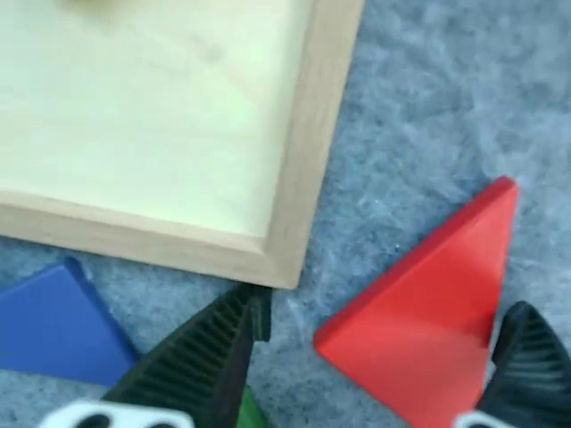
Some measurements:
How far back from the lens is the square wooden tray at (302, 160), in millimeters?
It's about 92 mm away.
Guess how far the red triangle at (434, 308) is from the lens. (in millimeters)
It's about 104 mm away.
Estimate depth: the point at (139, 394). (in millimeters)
That's 79 mm.
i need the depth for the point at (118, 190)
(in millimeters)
It's roughly 103 mm from the lens.
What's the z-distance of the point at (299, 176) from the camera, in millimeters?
It's roughly 93 mm from the lens.
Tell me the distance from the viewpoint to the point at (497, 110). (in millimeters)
Somewhere near 94 mm.
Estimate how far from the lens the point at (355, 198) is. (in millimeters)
Approximately 104 mm.
